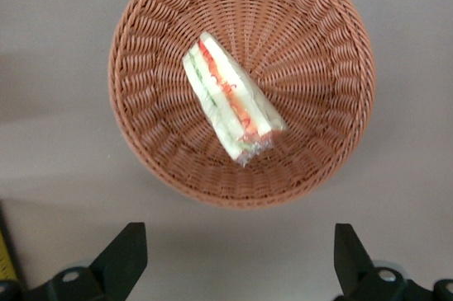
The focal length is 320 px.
<question>how far ahead along the gripper direction is the woven bowl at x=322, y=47
1. 24cm
2. 46cm</question>
<answer>1.</answer>
<question>How much lateral travel brings the tool tip in line with the woven bowl?
1. 8cm to the right
2. 8cm to the left</question>
<answer>1.</answer>
<question>wrist cam: the woven bowl above or below the jaws' center line, how far
1. 11cm down
2. 11cm up</question>
<answer>2.</answer>
